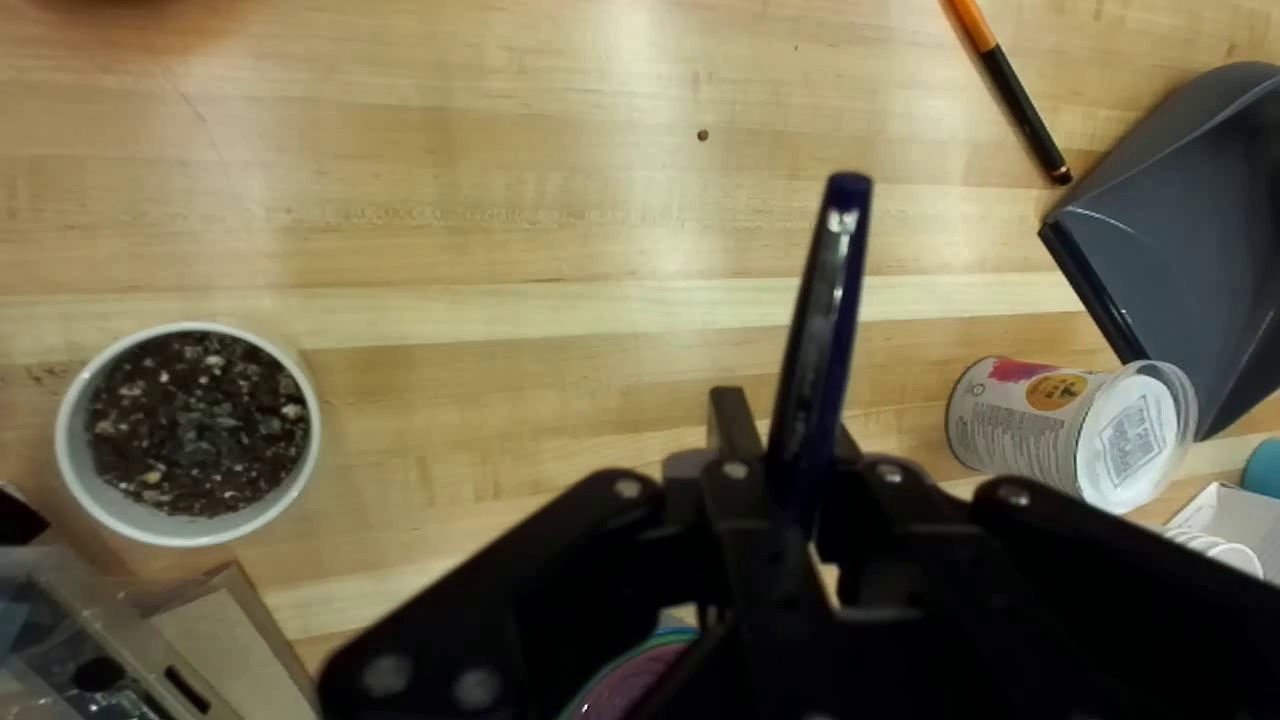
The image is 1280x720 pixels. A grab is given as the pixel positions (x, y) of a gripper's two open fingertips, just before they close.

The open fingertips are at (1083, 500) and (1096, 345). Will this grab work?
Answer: Yes

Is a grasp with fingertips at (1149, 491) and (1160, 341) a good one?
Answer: No

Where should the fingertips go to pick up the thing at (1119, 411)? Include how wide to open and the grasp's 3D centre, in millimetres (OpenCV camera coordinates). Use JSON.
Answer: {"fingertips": [[1066, 498], [1107, 344]], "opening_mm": 90, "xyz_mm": [252, 35, 414]}

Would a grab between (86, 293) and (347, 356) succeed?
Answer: No

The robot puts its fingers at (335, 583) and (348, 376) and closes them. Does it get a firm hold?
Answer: No

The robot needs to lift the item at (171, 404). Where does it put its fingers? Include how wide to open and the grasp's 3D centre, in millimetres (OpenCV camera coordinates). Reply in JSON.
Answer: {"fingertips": [[75, 367], [339, 403]], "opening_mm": 90, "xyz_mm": [-165, 10, 284]}

